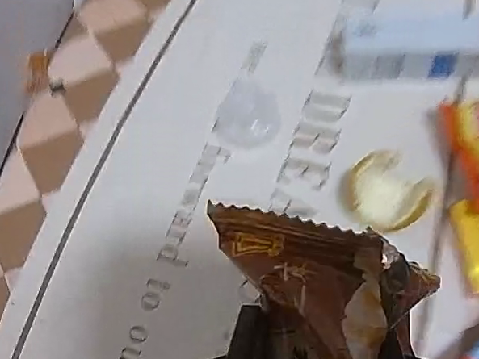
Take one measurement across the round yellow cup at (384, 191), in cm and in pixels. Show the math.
Physical size ≈ 5.4 cm
Edge pixels: (350, 167), (420, 218)
Size in the image = √((420 - 350)² + (218 - 167)²) = 87 px
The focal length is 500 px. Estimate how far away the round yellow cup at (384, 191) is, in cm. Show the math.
Depth = focal length · physical size / size in the image = 500 · 5.4 / 87 = 31.0 cm
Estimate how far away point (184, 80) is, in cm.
35.3
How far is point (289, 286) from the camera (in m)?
0.110
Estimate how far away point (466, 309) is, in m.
0.265
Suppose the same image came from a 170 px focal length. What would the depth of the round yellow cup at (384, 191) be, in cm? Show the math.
Depth = focal length · physical size / size in the image = 170 · 5.4 / 87 = 10.6 cm
